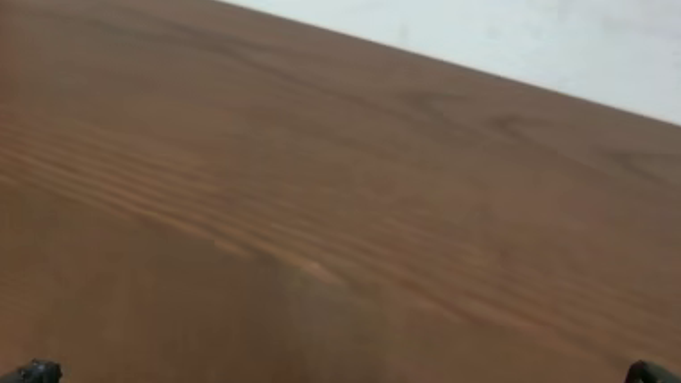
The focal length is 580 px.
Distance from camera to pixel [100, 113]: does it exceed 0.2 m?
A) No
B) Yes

B

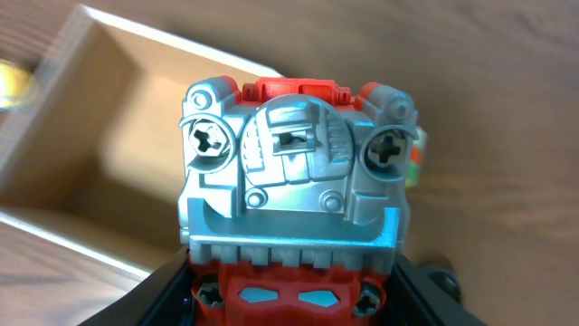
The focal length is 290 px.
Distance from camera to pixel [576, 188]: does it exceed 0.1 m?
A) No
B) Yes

B

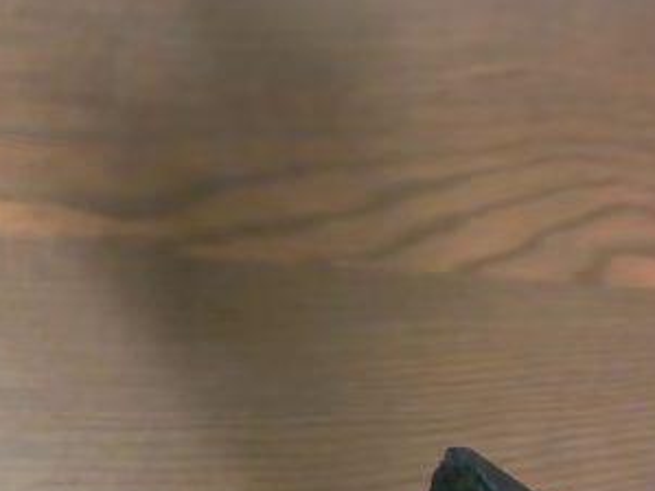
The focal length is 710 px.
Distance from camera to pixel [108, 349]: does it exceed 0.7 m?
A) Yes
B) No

B

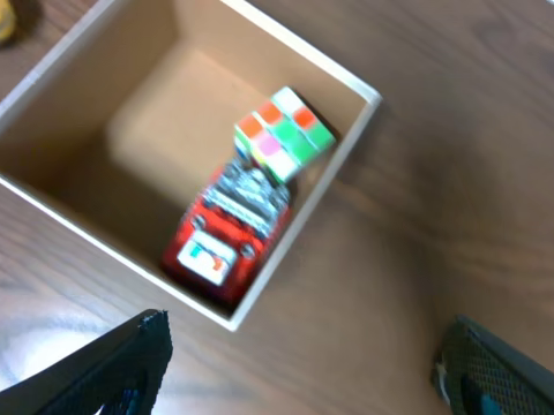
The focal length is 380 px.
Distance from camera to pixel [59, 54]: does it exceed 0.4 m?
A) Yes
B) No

B

